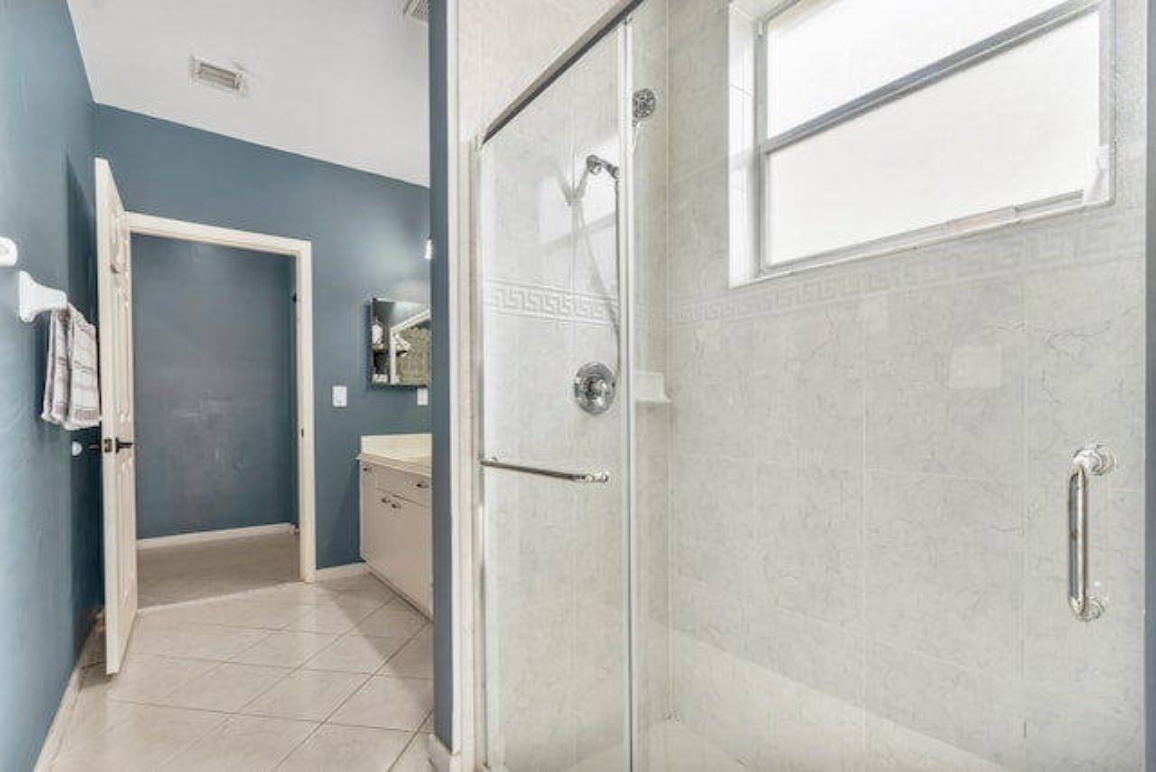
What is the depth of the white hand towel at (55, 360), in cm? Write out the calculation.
Endpoints: (63, 308), (53, 425)
Physical size ≈ 37.1 cm
Size in the image = √((63 - 53)² + (425 - 308)²) = 117 px
Focal length ≈ 570 px
Distance = focal length × physical size / size in the image = 570 × 37.1 / 117 = 180.7 cm
